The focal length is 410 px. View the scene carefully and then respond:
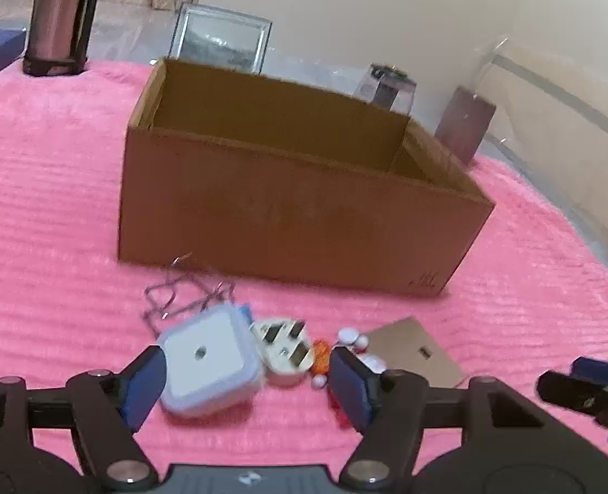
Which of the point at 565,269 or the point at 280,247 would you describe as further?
the point at 565,269

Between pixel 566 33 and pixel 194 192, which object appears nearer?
pixel 194 192

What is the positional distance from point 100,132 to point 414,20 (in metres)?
1.42

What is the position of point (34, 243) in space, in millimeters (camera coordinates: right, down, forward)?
(-234, -4, 301)

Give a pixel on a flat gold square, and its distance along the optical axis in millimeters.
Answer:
[414,355], 353 millimeters

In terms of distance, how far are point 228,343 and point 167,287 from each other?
0.11m

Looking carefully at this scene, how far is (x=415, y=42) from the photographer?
1504 millimetres

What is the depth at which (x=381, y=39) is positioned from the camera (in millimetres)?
1469

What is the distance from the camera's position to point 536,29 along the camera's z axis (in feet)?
4.49

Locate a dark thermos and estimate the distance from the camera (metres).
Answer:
(61, 5), 0.546 metres

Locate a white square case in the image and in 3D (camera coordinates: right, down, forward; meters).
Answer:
(209,366), at (-0.056, 0.073, 0.236)

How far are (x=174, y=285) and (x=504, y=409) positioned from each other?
0.956 ft

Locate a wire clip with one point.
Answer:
(183, 297)

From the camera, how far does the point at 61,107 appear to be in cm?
51.6

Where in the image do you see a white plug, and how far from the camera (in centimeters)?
(283,348), 29.1 centimeters

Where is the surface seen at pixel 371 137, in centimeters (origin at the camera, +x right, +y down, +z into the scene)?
(9.4, -14.6, 53.4)

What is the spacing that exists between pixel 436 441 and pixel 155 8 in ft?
7.05

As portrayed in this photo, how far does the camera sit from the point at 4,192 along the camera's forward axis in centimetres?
33.4

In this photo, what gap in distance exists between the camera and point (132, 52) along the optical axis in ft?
2.79

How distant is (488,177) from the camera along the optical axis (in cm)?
95.3

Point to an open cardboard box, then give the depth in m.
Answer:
(286,214), 0.328 m

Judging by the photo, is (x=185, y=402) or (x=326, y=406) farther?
(x=326, y=406)

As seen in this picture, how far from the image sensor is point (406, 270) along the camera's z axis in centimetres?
40.2
